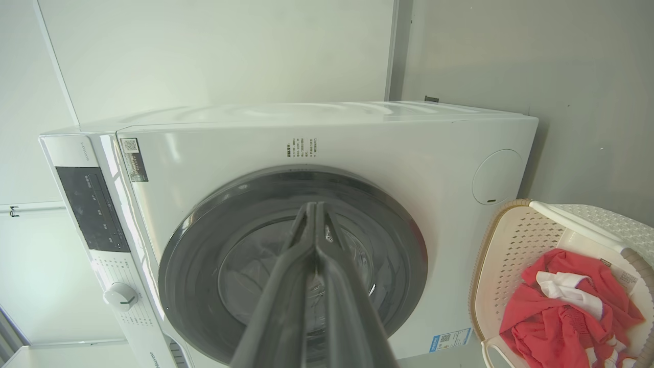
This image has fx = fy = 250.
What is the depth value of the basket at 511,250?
About 43.5 centimetres.
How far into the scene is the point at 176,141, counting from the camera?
About 36.8 centimetres.
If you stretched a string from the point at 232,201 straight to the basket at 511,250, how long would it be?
About 47.8 centimetres.
